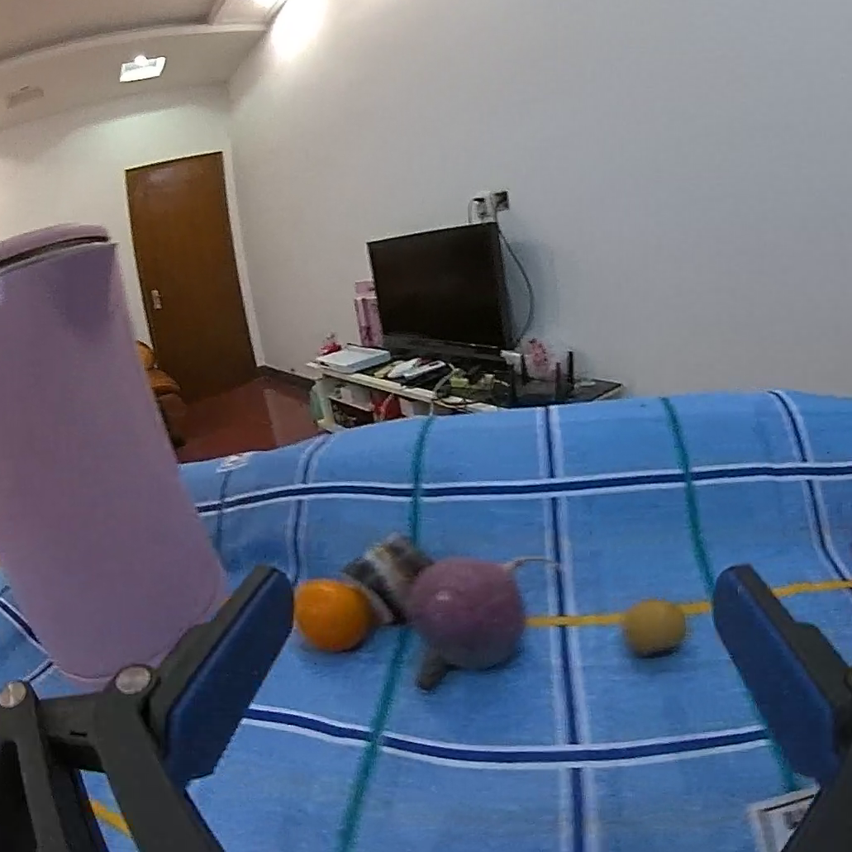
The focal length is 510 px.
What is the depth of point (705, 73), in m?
1.03
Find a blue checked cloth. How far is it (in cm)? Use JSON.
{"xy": [578, 787], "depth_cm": 14.7}
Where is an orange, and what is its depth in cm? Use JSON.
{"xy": [335, 619], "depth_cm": 21.7}
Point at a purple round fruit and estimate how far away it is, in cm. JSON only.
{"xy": [468, 611], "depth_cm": 19.1}
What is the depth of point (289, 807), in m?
0.14
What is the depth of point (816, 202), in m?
0.98
